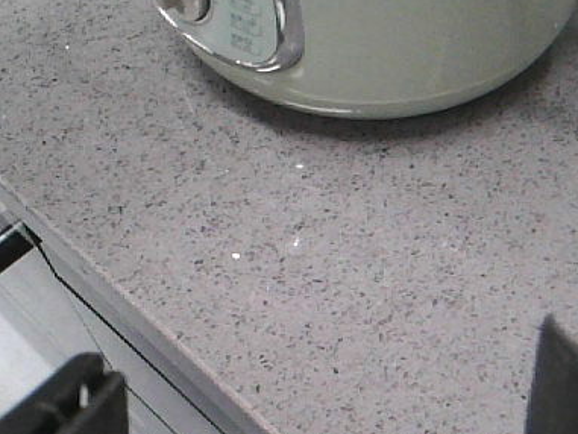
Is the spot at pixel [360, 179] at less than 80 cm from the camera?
Yes.
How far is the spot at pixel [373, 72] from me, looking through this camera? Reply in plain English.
The camera sees the spot at pixel [373, 72] at a depth of 35.0 cm.
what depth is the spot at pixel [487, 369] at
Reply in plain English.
The z-distance from the camera to the spot at pixel [487, 369] is 32.7 cm.
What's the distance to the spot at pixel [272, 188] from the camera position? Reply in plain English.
The camera depth at the spot at pixel [272, 188] is 38.6 cm.
